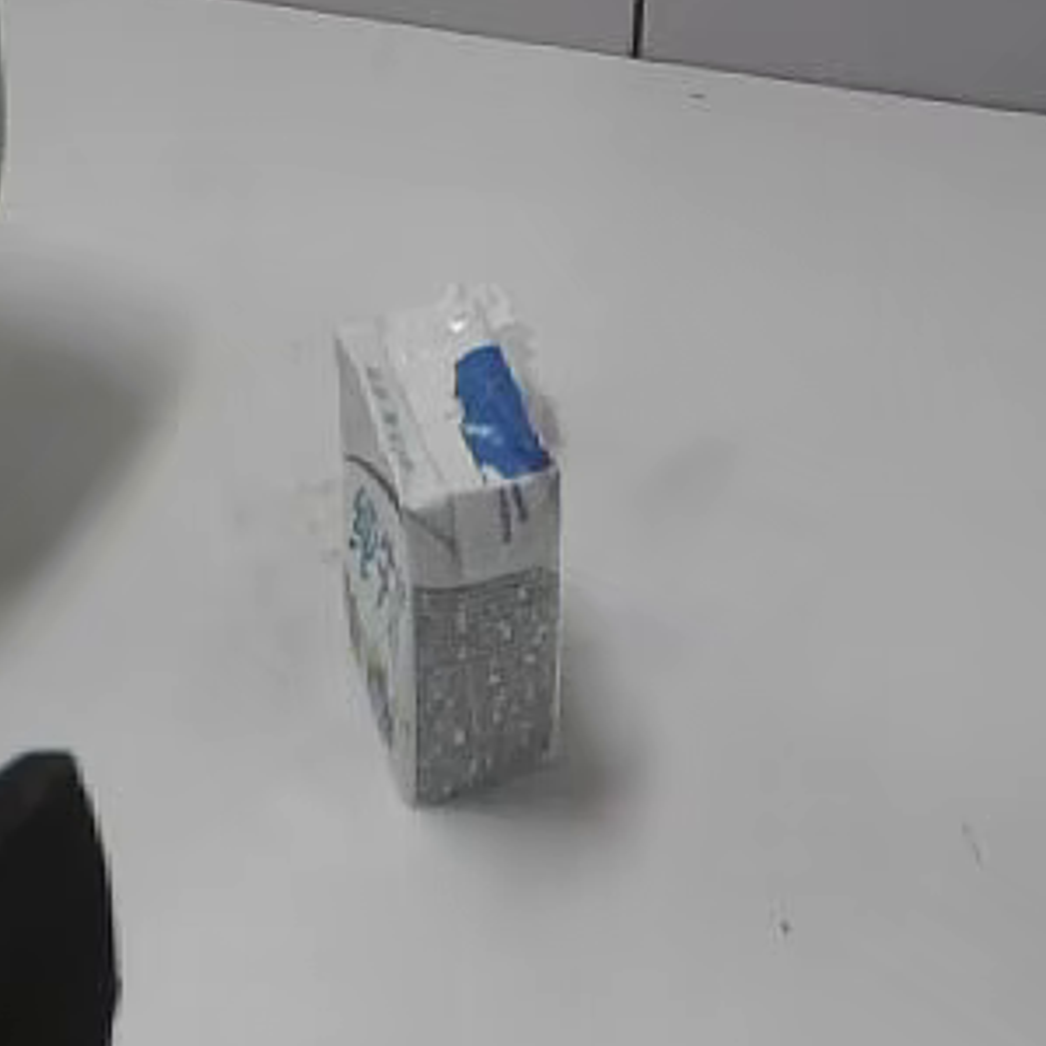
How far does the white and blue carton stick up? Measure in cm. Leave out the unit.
10.2
